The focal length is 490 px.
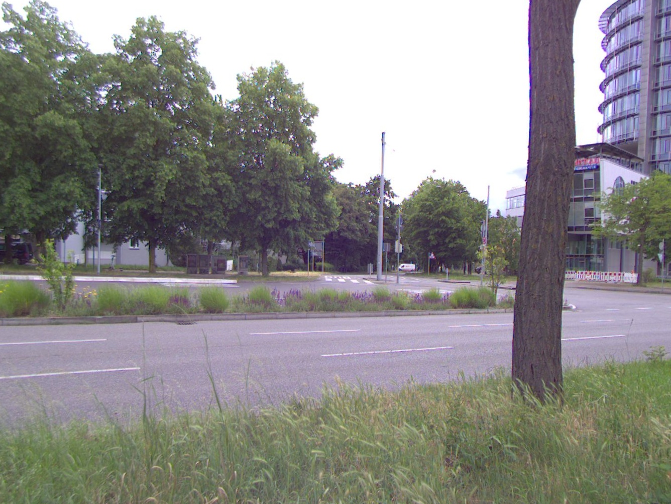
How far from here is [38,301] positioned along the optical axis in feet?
39.7

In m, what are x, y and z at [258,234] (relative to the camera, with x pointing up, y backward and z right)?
(1.14, -33.99, -5.34)

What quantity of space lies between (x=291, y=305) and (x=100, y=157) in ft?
63.1

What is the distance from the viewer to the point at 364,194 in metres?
79.1

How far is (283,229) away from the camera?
1287 inches

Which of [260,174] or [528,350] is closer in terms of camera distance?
[528,350]

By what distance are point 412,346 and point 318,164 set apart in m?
26.4

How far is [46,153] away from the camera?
2831cm

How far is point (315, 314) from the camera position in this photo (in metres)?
15.3

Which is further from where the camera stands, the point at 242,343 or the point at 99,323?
the point at 99,323

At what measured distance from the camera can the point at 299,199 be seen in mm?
32622

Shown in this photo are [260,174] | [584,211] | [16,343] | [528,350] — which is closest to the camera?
[528,350]

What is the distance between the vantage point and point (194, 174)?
29293 mm

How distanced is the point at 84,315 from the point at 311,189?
24797 millimetres

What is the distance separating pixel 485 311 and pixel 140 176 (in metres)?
21.1

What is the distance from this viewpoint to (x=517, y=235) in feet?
15.0

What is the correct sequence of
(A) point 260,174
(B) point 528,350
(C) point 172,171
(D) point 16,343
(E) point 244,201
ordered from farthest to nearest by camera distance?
(E) point 244,201 → (A) point 260,174 → (C) point 172,171 → (D) point 16,343 → (B) point 528,350

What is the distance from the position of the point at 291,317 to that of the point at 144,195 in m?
19.2

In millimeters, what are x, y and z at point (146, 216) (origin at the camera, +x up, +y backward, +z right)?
(2259, -31842, -12356)

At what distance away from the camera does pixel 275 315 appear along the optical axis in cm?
1458

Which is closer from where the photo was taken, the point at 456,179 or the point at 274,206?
the point at 274,206

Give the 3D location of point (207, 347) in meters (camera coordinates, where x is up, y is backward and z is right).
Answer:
(-1.62, -8.58, -2.26)

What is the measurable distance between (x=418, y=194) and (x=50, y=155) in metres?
45.3
